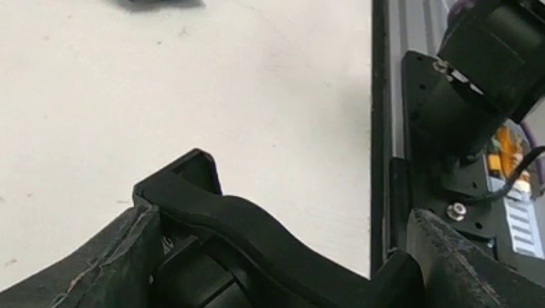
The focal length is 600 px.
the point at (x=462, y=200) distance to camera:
45.0 cm.
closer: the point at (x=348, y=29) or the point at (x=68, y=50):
The point at (x=68, y=50).
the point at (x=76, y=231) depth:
35.9 cm.
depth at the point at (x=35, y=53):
43.4 cm.
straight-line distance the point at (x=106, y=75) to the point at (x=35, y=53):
5.2 cm.
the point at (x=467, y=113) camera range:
44.7 cm.
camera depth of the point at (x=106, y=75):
44.0 cm.
